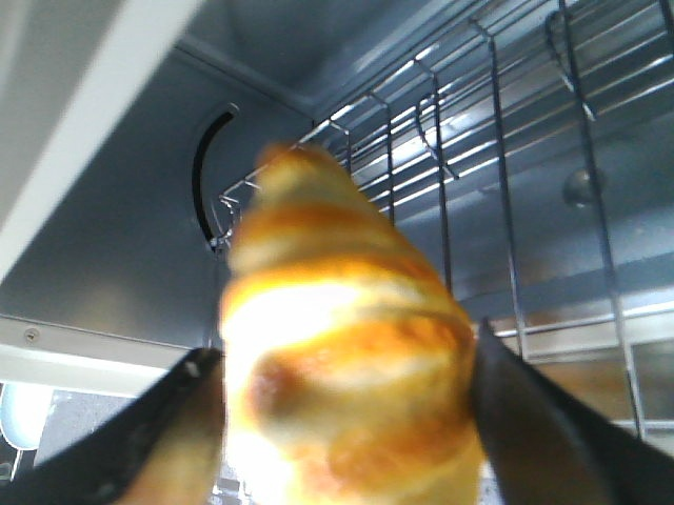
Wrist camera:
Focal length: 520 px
Operator: What's the camera depth reading for the spot at 264,207, in cm? No need to be exact. Leave out the unit.
Robot: 15
Operator: Is the spot at 592,23 out past 30 cm from the camera?
Robot: No
Operator: Range to the spot at 476,175, in cm? No need to be exact. Leave out the unit.
Robot: 25
Operator: Please report the distance between the lens and the spot at 409,102. In cm, please. No need to be exact. Leave out the unit.
Robot: 29
Operator: how far away is the spot at 340,182 from the camera in this shot
In cm, please. No need to be exact. Leave out the unit.
Robot: 16
Operator: Could you tell me how far apart the spot at 409,102 and the spot at 592,23 really are, in cm? No need to be exact. Leave out the unit.
Robot: 10
Operator: For the spot at 135,166 and the spot at 70,383, which is farther from the camera?
Robot: spot at 135,166
